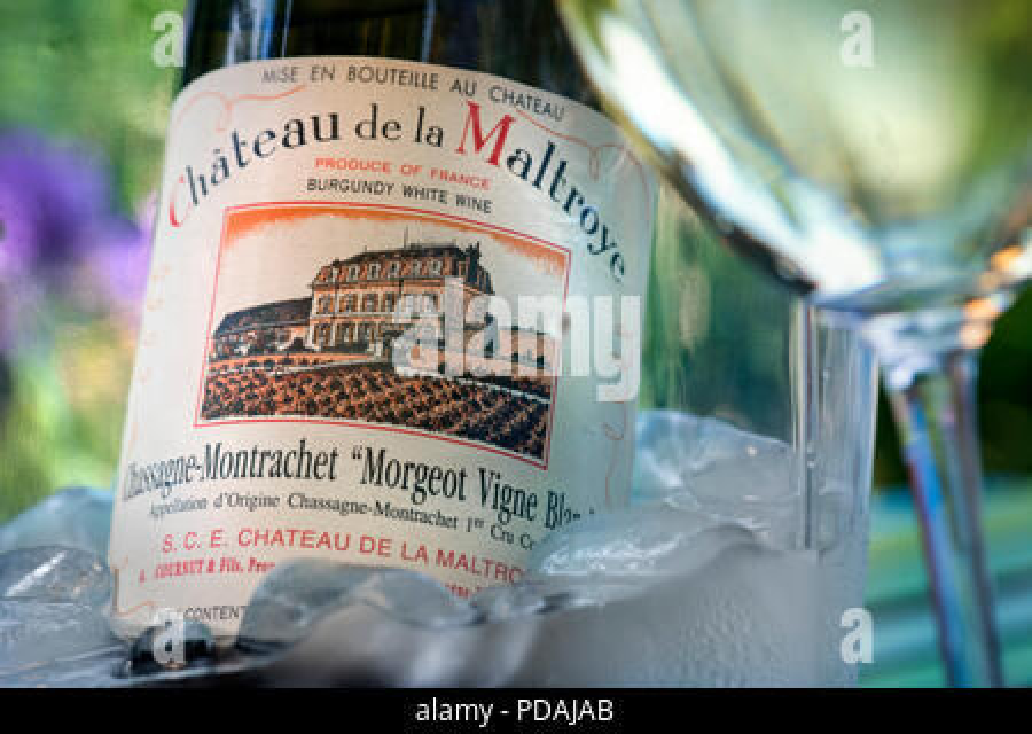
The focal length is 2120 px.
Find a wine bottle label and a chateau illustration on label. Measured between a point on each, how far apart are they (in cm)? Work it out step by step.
Wine bottle label: at (377, 333), depth ≈ 35.1 cm
Chateau illustration on label: at (386, 324), depth ≈ 35.1 cm
Difference across the image ≈ 0.2 cm
Depth difference = 35.1 - 35.1 = 0.0 cm
Distance = √(difference across the image² + depth difference²) = √(0.2² + 0.0²) = 0.2 cm
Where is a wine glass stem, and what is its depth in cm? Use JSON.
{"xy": [950, 508], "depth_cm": 25.6}
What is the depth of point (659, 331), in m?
0.42
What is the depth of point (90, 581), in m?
0.34
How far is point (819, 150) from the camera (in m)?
0.24
